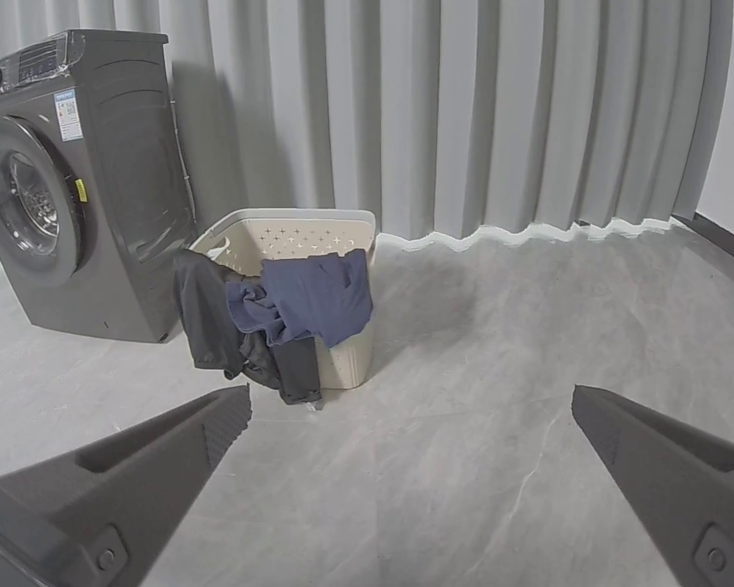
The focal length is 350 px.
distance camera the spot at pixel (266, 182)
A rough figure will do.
~126 cm

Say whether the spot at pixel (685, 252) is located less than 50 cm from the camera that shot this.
no

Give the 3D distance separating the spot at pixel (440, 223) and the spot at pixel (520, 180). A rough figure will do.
~36 cm

